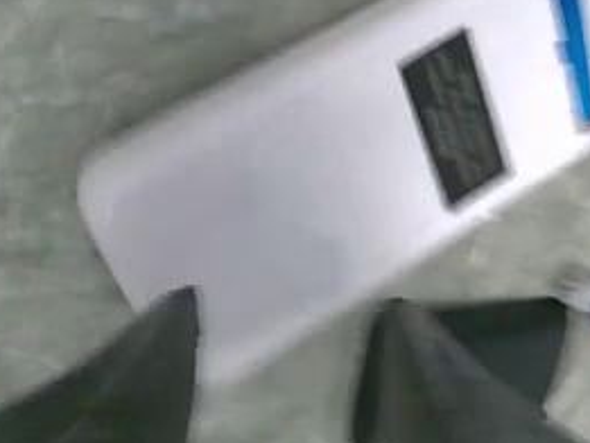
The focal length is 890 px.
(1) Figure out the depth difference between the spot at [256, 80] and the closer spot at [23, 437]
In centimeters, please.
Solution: 8.2 centimeters
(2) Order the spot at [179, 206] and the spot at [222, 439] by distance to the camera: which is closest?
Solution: The spot at [179, 206]
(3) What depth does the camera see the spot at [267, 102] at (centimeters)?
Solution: 16.5 centimeters
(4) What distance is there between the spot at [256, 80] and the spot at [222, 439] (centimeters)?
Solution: 9.4 centimeters
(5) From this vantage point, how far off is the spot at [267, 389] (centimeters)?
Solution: 21.6 centimeters
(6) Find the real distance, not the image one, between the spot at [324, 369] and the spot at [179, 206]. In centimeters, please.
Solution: 7.3 centimeters
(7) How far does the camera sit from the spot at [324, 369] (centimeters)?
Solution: 22.0 centimeters
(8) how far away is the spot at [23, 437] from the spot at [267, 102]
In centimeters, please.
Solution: 9.2 centimeters
